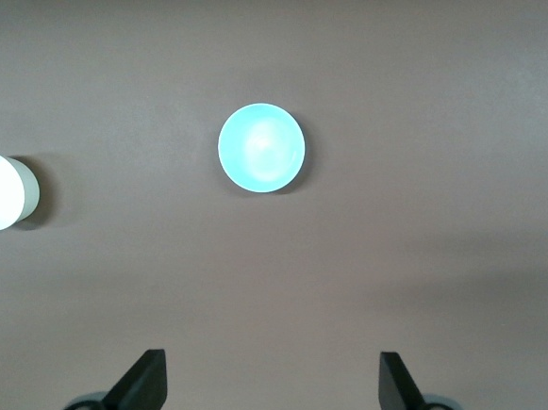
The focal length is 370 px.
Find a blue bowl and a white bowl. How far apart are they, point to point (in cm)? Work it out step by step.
Blue bowl: pixel (261, 149), depth ≈ 53.9 cm
White bowl: pixel (10, 194), depth ≈ 54.0 cm
Gap in the image plane ≈ 38.1 cm
Depth gap = 54.0 - 53.9 = 0.1 cm
Total distance = sqrt(gap in the image plane^2 + depth gap^2) = sqrt(38.1^2 + 0.1^2) = 38.1 cm
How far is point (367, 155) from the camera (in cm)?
53.4
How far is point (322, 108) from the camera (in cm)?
52.9
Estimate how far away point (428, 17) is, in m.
0.497
